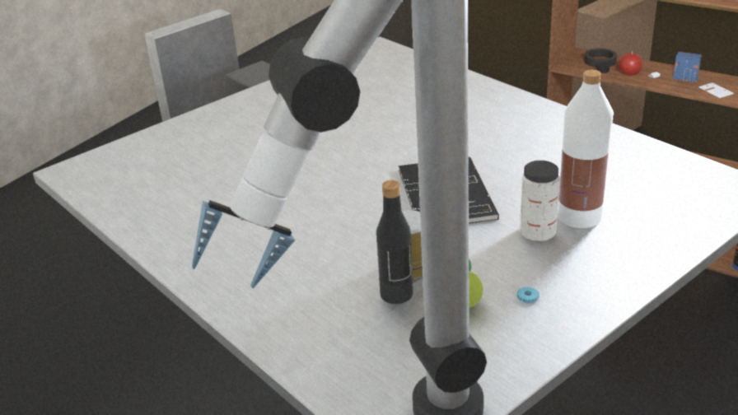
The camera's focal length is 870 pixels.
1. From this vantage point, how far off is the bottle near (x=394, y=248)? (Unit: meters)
About 1.49 m.
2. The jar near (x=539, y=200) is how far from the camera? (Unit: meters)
About 1.63 m.
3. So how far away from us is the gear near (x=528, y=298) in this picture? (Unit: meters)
About 1.54 m.
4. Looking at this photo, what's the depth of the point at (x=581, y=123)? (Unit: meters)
About 1.60 m.
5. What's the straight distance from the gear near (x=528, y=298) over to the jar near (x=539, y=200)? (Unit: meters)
About 0.20 m.
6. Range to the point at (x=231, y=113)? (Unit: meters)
About 2.24 m.
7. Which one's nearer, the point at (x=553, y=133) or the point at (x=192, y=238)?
The point at (x=192, y=238).
